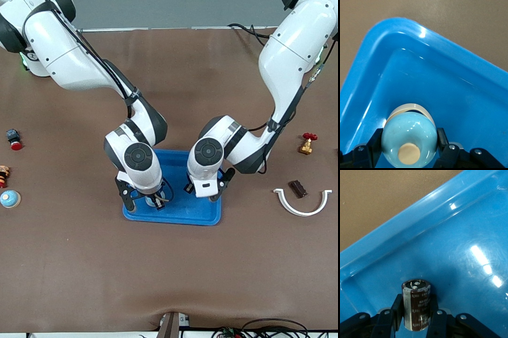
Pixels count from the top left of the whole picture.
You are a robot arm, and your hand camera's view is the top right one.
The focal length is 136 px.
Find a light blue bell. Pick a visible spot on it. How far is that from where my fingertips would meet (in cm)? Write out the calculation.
Where the fingertips would meet: pixel (409, 133), depth ≈ 16.4 cm
Light blue bell: pixel (409, 134), depth ≈ 12.4 cm
Forward = object depth - fingertip depth = 12.4 - 16.4 = -4.0 cm
Right of the fingertips ≈ 0.2 cm
Down from the fingertips ≈ -1.4 cm
Distance = √(forward² + right² + down²) = √((-4.0)² + 0.2² + (-1.4)²) = 4.2 cm
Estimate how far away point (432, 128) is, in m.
0.135
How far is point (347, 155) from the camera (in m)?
0.111
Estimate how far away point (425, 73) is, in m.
0.158
